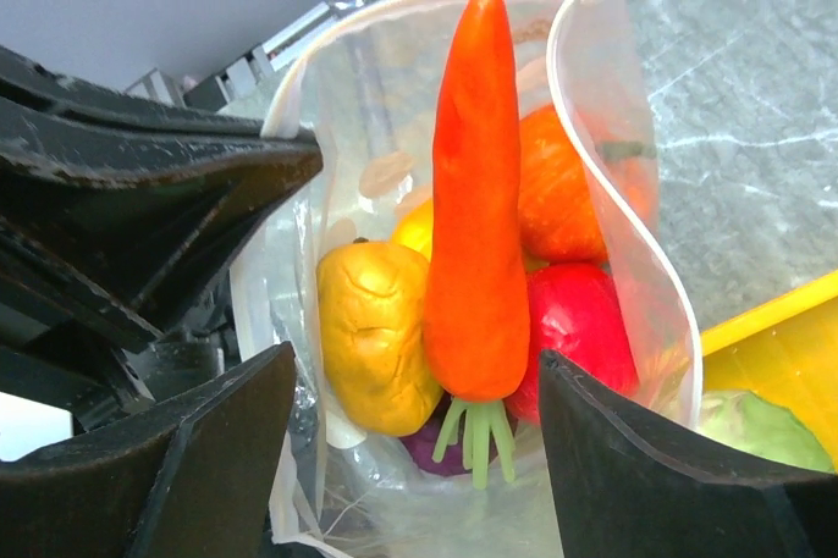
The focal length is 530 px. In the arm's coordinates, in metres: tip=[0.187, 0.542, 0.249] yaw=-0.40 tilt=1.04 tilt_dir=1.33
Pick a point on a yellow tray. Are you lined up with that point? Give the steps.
Yellow tray: pixel (832, 351)
Where the gripper would land if it went straight down: (455, 360)
Offset right in the picture ≈ 0.195 m
Offset up in the picture ≈ 0.007 m
Picture right, in the arm's axes = (cos(yaw), sin(yaw)) = (cos(-0.40), sin(-0.40)) = (0.921, -0.389)
Picture up, in the arm's axes = (-sin(yaw), cos(yaw)) = (0.389, 0.921)
Move = offset right × picture right + offset up × picture up = 0.195 × (0.921, -0.389) + 0.007 × (0.389, 0.921) = (0.182, -0.069) m
Goal = tip + move = (0.187, 0.542) + (0.182, -0.069) = (0.369, 0.473) m
Distance to move = √(0.182² + (-0.069)²) = 0.195 m
Lined up (within 0.02 m)? 0.195 ≥ 0.02, so no
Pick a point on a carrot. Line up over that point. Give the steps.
Carrot: pixel (475, 298)
Where the gripper would land if it went straight down: (455, 360)
Offset right in the picture ≈ 0.011 m
Offset up in the picture ≈ 0.022 m
Picture right, in the arm's axes = (cos(yaw), sin(yaw)) = (cos(-0.40), sin(-0.40)) = (0.921, -0.389)
Picture up, in the arm's axes = (-sin(yaw), cos(yaw)) = (0.389, 0.921)
Move = offset right × picture right + offset up × picture up = 0.011 × (0.921, -0.389) + 0.022 × (0.389, 0.921) = (0.019, 0.016) m
Goal = tip + move = (0.187, 0.542) + (0.019, 0.016) = (0.206, 0.558) m
Distance to move = √(0.019² + 0.016²) = 0.025 m
Lined up already (within 0.02 m)? 0.025 ≥ 0.02, so no
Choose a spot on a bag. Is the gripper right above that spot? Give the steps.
Bag: pixel (368, 122)
Where the gripper would land if it went straight down: (455, 360)
Offset right in the picture ≈ -0.034 m
Offset up in the picture ≈ 0.096 m
Picture right, in the arm's axes = (cos(yaw), sin(yaw)) = (cos(-0.40), sin(-0.40)) = (0.921, -0.389)
Picture up, in the arm's axes = (-sin(yaw), cos(yaw)) = (0.389, 0.921)
Move = offset right × picture right + offset up × picture up = -0.034 × (0.921, -0.389) + 0.096 × (0.389, 0.921) = (0.006, 0.102) m
Goal = tip + move = (0.187, 0.542) + (0.006, 0.102) = (0.193, 0.644) m
Distance to move = √(0.006² + 0.102²) = 0.102 m
Lined up (within 0.02 m)? 0.102 ≥ 0.02, so no
